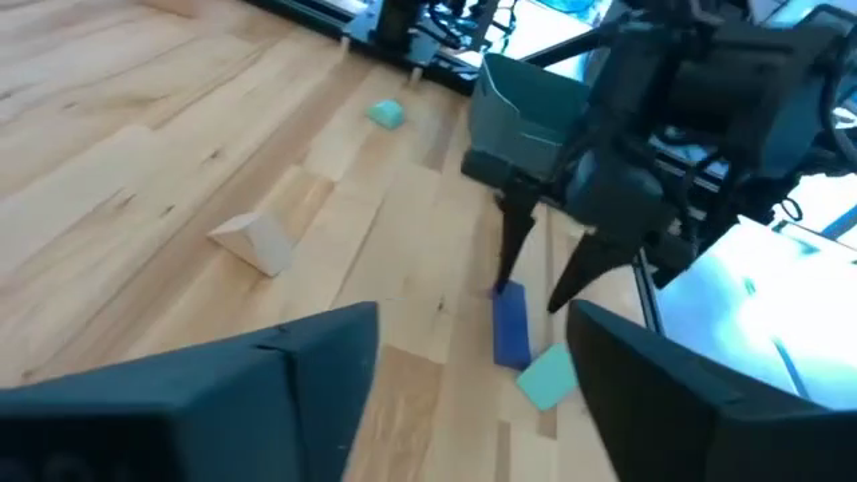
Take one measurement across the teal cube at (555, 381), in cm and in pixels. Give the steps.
True size ~ 3.1 cm
Opposite edges: (537, 360), (567, 394)
Size in the image = sqrt((567 - 537)**2 + (394 - 360)**2) = 45 px
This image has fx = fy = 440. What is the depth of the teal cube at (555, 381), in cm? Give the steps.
Depth = focal length * true size / size in the image = 440 * 3.1 / 45 = 30.3 cm
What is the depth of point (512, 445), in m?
0.282
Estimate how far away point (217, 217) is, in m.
0.330
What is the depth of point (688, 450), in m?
0.063
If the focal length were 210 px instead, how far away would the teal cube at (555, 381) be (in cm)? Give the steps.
Depth = focal length * true size / size in the image = 210 * 3.1 / 45 = 14.5 cm
